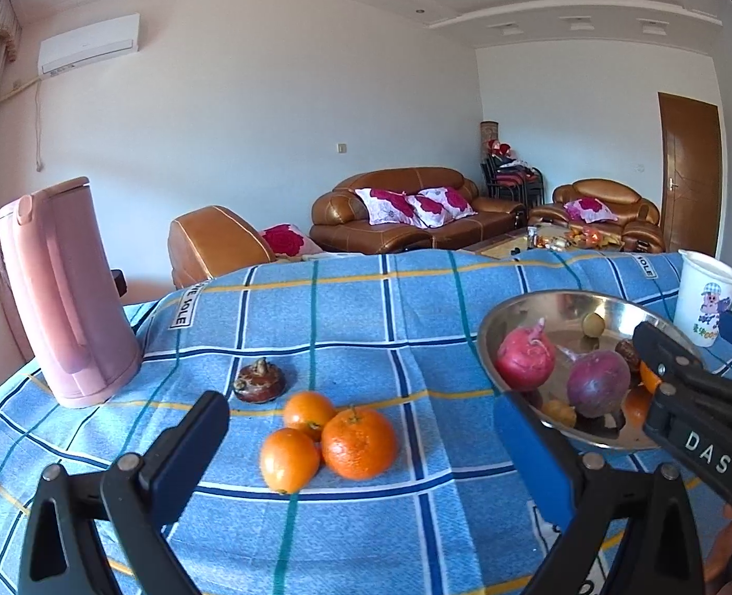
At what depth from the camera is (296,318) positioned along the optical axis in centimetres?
32.9

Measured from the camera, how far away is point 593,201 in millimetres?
2665

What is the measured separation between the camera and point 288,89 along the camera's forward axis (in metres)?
2.224

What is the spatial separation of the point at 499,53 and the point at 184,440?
5175 millimetres

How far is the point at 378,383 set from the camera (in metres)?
0.259

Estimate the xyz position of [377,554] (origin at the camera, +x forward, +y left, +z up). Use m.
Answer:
(0.126, -0.007, -0.133)

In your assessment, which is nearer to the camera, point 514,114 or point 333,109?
point 333,109

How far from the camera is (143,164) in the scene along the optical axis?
5.609 feet

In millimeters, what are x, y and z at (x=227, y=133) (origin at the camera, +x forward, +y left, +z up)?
(2045, 1055, 1258)

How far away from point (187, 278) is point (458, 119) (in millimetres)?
3769

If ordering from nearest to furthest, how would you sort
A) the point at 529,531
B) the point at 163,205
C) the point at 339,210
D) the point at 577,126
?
the point at 529,531 → the point at 163,205 → the point at 339,210 → the point at 577,126

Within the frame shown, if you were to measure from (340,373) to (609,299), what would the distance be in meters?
0.306

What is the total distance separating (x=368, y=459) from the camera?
0.165m

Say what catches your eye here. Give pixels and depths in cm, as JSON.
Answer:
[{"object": "oranges", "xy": [333, 437], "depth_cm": 17.4}]

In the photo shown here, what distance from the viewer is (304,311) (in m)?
0.332

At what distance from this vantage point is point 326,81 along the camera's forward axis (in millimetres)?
2404

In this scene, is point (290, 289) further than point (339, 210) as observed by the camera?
No

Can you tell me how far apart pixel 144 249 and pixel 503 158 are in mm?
3986
